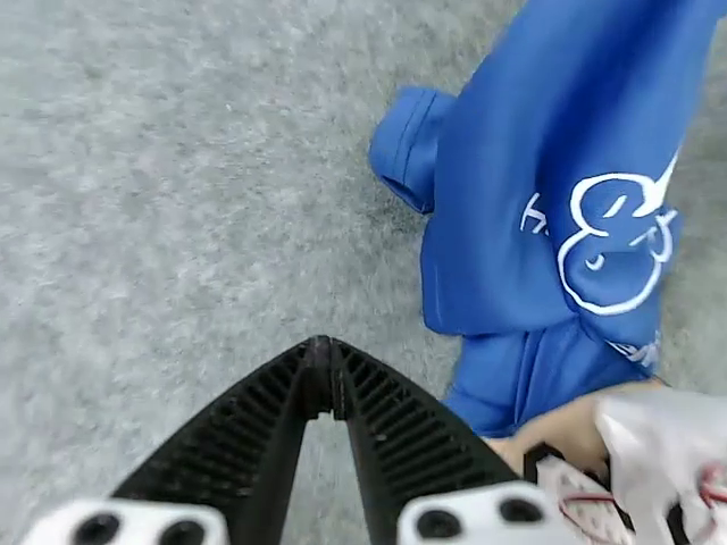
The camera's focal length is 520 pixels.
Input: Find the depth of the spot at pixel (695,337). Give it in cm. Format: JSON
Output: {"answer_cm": 29.2}
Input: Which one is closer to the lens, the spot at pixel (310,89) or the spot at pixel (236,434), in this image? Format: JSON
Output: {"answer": "spot at pixel (236,434)"}
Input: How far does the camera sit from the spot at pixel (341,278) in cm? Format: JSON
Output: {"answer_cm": 27.5}
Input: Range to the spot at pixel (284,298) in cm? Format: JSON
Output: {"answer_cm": 27.2}
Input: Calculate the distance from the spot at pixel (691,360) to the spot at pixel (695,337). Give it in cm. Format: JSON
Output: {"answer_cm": 1.3}
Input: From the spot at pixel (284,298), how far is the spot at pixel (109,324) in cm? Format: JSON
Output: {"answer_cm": 8.9}
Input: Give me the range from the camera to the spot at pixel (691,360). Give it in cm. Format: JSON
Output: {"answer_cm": 29.2}
